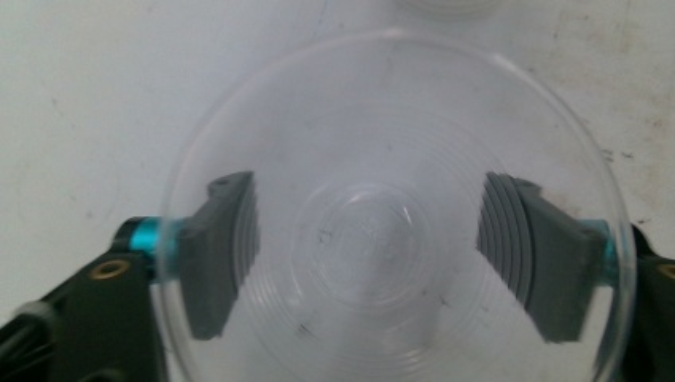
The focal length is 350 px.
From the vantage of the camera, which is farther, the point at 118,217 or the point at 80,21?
the point at 80,21

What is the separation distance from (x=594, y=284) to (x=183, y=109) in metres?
0.166

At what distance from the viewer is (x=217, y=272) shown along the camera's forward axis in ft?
0.266

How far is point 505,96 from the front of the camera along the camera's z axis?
0.152 metres

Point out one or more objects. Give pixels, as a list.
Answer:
- clear cup [390,231]

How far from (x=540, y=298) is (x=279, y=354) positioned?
10.0 centimetres

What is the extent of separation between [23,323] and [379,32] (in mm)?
160

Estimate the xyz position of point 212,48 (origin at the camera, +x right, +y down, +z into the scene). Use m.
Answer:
(-0.061, -0.070, 0.168)

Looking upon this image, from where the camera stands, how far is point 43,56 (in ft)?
0.572

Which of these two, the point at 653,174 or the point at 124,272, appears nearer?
the point at 124,272

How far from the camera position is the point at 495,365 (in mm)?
132

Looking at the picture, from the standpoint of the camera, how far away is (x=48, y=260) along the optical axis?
15.4cm

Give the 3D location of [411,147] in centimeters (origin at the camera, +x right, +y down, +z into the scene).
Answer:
(3.2, -1.9, 15.1)

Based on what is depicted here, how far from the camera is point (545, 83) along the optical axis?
0.497 ft

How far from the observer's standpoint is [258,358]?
0.139 metres

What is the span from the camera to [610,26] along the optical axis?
0.507 feet

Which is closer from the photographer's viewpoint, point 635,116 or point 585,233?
point 585,233
